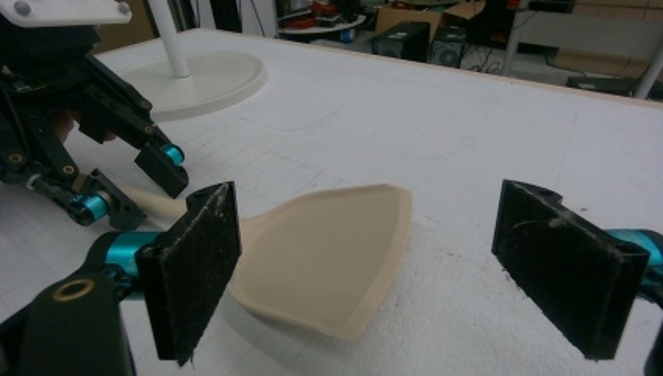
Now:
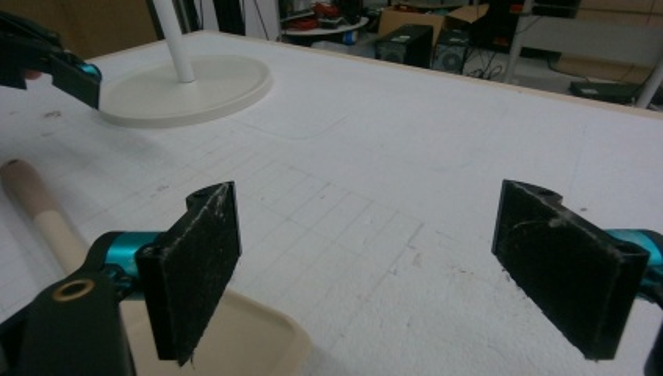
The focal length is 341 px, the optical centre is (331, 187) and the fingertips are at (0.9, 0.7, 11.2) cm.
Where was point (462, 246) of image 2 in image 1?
[450, 230]
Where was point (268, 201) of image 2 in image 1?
[260, 190]
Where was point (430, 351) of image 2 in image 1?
[417, 329]
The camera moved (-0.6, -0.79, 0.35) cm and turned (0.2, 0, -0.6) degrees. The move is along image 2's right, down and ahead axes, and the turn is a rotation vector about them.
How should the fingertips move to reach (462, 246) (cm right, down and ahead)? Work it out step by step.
In image 1: (450, 230)
Lens distortion: small
With the camera's turn undone = (450, 230) rotated by (-0.2, 0, 0.6) degrees = (450, 232)
Parallax in y = 232 - 246 = -14 px
Pixels from centre = 232 - 187 = 45 px
Depth = (focal length × move down - pixels from centre × move ahead) / parallax = (341 × (-0.79) - 45 × 0.35) / (-14) = (-269.39 - 15.75) / (-14) = -285.14 / (-14) = 20.4 cm
Right of the camera = (x - centre x) × depth / focal length = (462 - 331) × 20.4 / 341 = 7.8 cm
Down from the camera = (y - centre y) × depth / focal length = (246 - 187) × 20.4 / 341 = 3.5 cm
Offset = (right, down, depth) - fingertips = (7.8, 3.5, 20.4) - (0.9, 0.7, 11.2) = (6.9, 2.8, 9.2) cm
Between the fingers? no
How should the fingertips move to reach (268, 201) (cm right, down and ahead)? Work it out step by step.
In image 1: (260, 190)
Lens distortion: small
With the camera's turn undone = (260, 190) rotated by (-0.2, 0, 0.6) degrees = (260, 190)
Parallax in y = 190 - 201 = -11 px
Pixels from centre = 190 - 187 = 3 px
Depth = (focal length × move down - pixels from centre × move ahead) / parallax = (341 × (-0.79) - 3 × 0.35) / (-11) = (-269.39 - 1.05) / (-11) = -270.44 / (-11) = 24.6 cm
Right of the camera = (x - centre x) × depth / focal length = (268 - 331) × 24.6 / 341 = -4.5 cm
Down from the camera = (y - centre y) × depth / focal length = (201 - 187) × 24.6 / 341 = 1.0 cm
Offset = (right, down, depth) - fingertips = (-4.5, 1.0, 24.6) - (0.9, 0.7, 11.2) = (-5.4, 0.3, 13.4) cm
Between the fingers? no
